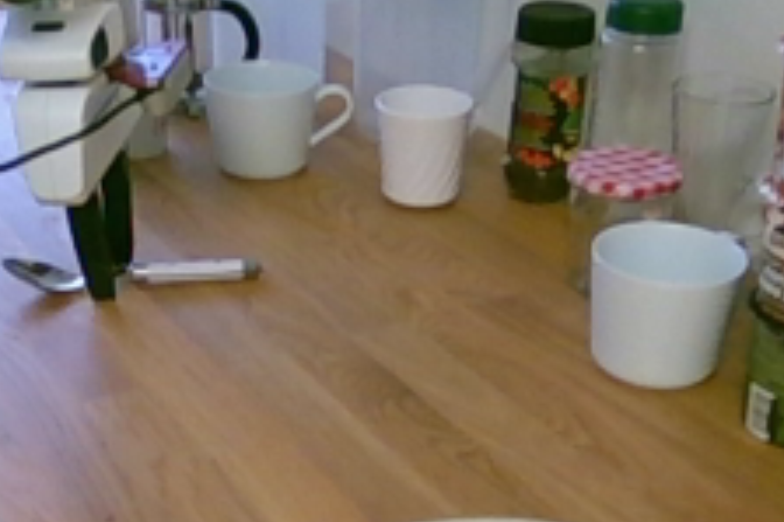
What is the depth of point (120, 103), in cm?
97.6
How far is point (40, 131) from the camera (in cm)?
87.4
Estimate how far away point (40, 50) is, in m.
0.864
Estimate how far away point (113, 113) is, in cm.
96.0
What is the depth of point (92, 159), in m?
0.912
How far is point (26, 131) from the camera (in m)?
0.876
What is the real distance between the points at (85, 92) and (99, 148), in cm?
6.0
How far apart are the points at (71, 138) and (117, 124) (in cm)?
10.2
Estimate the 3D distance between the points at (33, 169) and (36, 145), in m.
0.017
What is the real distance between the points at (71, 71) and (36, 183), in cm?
7.7
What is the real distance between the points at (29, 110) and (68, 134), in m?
0.029
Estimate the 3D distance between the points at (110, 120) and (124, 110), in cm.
3.8
